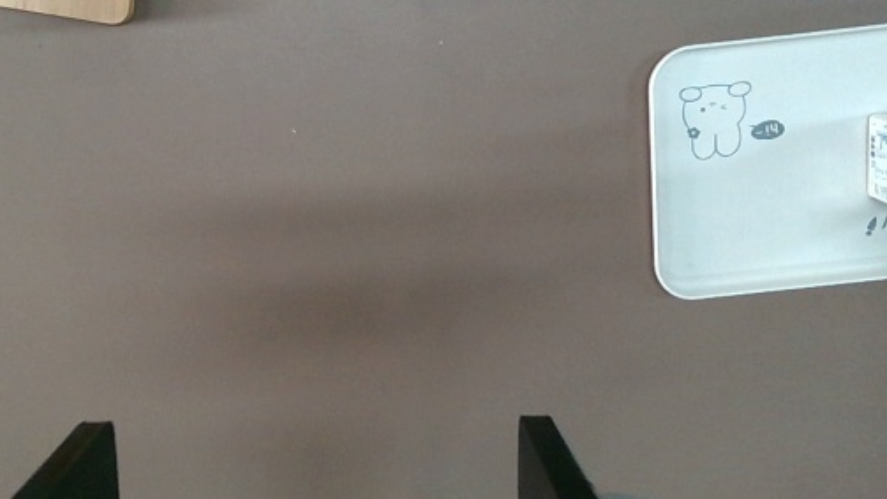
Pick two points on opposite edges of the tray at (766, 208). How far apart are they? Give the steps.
Actual size: about 21.9 cm
Edge pixels: (777, 37), (804, 286)
Size in pixels = sqrt((804 - 777)^2 + (286 - 37)^2) = 250 px
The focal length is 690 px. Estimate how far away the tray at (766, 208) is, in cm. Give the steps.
Distance from the camera = focal length * actual size / size in pixels = 690 * 21.9 / 250 = 60.4 cm
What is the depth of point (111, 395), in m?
0.618
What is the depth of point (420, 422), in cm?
62.3
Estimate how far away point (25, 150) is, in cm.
57.8
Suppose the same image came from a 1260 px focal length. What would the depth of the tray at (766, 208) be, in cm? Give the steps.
Distance from the camera = focal length * actual size / size in pixels = 1260 * 21.9 / 250 = 110.4 cm
